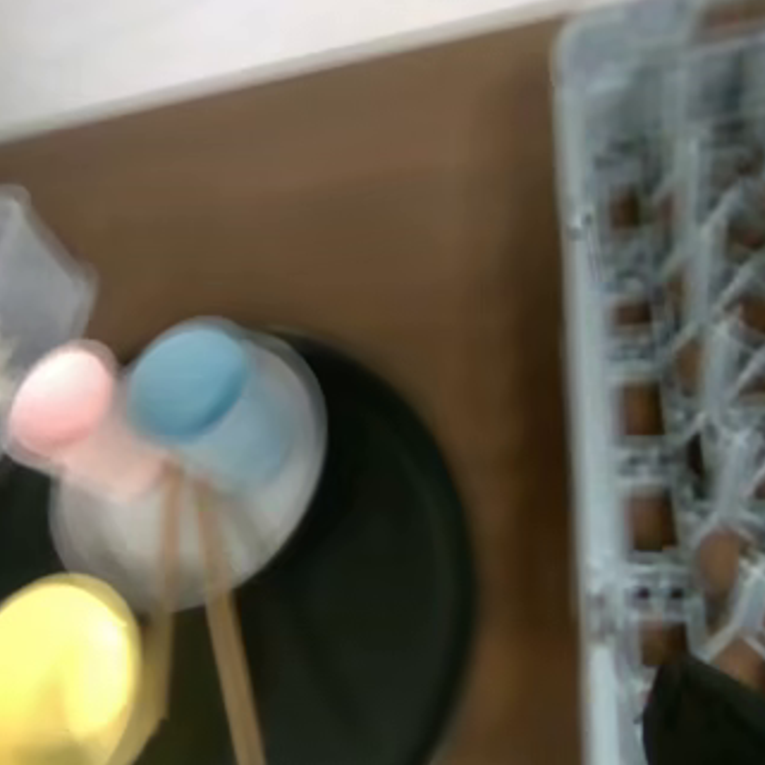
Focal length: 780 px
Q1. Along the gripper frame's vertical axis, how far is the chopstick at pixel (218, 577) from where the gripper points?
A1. Down by 21.3 centimeters

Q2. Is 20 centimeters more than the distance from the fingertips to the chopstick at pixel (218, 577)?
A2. No

